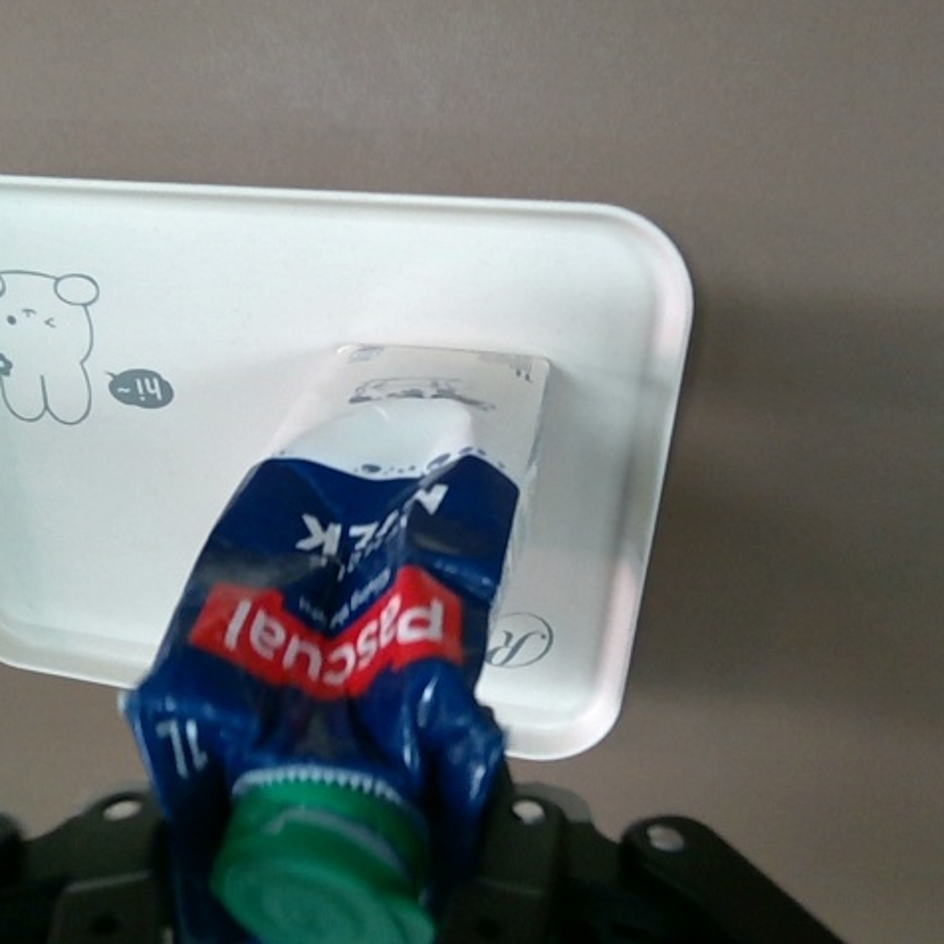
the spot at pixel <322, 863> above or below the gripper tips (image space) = below
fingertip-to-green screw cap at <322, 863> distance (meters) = 0.067
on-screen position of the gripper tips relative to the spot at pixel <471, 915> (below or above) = above
